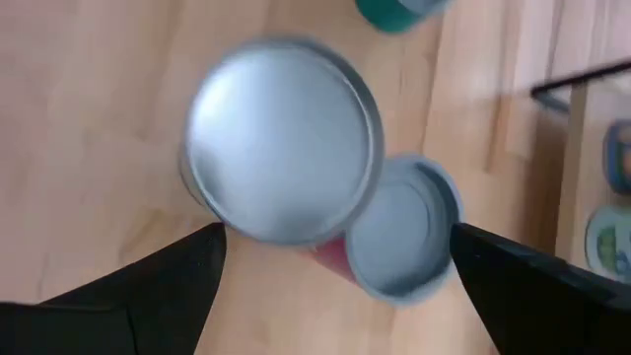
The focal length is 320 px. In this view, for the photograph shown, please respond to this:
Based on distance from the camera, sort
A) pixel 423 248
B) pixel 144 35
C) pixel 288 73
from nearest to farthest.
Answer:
pixel 288 73 → pixel 423 248 → pixel 144 35

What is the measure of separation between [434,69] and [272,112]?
0.199m

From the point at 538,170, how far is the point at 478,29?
5.71 inches

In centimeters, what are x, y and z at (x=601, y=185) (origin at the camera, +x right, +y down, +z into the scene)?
(24.3, 0.5, 26.4)

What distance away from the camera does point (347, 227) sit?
0.397ft

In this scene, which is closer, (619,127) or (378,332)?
(378,332)

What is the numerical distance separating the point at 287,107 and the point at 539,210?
0.307 meters

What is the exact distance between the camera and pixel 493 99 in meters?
0.280

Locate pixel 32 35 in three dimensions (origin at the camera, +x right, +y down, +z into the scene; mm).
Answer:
(-133, -68, 150)

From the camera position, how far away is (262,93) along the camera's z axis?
9.8cm

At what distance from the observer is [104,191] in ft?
0.527

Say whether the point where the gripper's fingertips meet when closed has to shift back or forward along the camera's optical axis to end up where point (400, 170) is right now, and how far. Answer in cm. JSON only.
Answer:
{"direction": "forward", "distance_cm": 2.5}

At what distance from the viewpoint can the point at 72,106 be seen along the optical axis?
155mm

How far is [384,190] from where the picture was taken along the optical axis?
0.438 feet

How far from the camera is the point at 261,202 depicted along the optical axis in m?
0.101

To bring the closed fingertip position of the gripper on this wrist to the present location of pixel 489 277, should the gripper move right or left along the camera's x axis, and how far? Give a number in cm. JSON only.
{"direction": "right", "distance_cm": 3.8}

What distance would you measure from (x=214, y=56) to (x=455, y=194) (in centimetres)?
15.0

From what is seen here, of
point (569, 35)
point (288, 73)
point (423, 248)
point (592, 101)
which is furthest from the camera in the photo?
point (569, 35)

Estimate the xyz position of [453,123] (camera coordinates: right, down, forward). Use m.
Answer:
(0.115, -0.046, 0.260)

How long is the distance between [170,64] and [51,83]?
0.055 meters

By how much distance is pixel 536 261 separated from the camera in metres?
0.075

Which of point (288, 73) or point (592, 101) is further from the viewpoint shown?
point (592, 101)

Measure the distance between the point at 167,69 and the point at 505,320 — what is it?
0.609 feet

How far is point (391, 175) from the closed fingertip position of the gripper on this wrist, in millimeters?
39

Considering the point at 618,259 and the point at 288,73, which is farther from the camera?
the point at 618,259

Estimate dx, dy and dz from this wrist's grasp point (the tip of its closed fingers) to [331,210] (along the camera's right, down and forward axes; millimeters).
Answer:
(-4, -8, 5)

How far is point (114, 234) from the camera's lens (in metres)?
0.162
